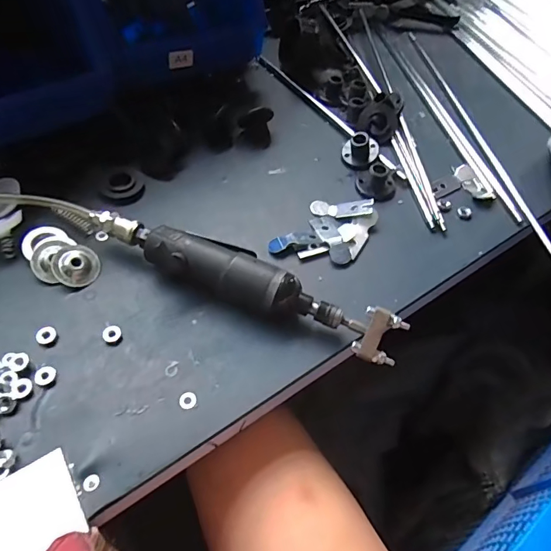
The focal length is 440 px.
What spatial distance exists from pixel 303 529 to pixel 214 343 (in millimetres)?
161

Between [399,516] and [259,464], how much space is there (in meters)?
0.40

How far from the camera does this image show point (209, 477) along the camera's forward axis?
0.37 meters

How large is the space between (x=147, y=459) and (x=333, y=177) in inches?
13.31

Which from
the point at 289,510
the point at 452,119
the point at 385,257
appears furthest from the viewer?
the point at 452,119

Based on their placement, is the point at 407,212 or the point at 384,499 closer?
the point at 407,212

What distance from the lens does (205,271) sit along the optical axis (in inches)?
14.36

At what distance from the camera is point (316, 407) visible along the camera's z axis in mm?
712

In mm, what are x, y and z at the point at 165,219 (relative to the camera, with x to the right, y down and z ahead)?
(-108, -55, 434)

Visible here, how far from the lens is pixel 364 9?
2.217ft

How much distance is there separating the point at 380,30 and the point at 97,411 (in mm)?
687

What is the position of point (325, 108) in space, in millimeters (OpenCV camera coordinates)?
(63, -212, 556)

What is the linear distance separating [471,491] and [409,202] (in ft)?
1.46

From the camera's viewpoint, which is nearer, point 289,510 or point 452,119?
point 289,510

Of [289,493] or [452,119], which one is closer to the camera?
[289,493]

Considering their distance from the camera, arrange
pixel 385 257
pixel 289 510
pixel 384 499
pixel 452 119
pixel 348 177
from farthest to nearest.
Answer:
pixel 384 499 → pixel 452 119 → pixel 348 177 → pixel 385 257 → pixel 289 510

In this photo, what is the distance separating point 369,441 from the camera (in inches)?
27.41

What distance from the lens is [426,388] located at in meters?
0.69

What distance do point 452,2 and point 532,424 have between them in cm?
71.7

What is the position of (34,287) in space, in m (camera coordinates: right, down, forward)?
(-0.212, 0.011, 0.385)

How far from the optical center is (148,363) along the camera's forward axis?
13.80 inches

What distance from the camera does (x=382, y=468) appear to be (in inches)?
26.87

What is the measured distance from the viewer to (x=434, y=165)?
522 mm
